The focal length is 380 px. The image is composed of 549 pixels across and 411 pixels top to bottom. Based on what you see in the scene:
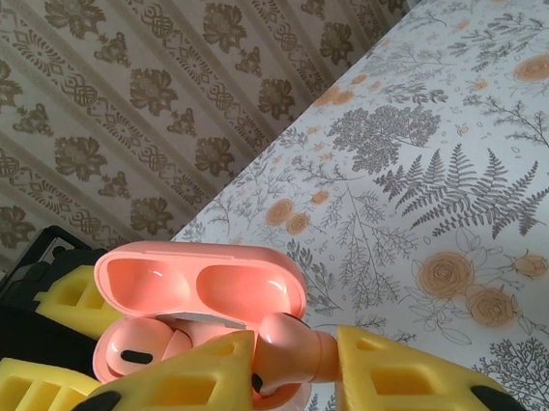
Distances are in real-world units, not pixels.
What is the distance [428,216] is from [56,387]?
0.292 metres

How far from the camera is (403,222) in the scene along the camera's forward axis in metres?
0.335

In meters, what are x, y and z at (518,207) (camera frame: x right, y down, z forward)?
(0.186, 0.002, 0.278)

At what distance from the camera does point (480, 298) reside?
0.254 m

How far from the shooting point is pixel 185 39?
54.3 cm

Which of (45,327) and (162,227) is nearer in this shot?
(45,327)

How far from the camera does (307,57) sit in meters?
0.628

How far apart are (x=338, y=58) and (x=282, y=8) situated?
0.431 feet

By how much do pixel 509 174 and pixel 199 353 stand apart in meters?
0.311

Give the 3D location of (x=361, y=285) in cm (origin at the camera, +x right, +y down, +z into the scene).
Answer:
(7.5, 6.8, 32.0)

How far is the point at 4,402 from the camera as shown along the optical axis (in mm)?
112

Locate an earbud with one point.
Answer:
[285, 359]

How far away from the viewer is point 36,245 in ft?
0.551

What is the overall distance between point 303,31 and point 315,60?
5.1 centimetres

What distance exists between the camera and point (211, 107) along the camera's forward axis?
1.952 ft

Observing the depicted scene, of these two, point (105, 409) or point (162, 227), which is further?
point (162, 227)

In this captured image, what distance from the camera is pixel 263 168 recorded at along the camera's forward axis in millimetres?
541

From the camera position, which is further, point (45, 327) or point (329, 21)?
point (329, 21)
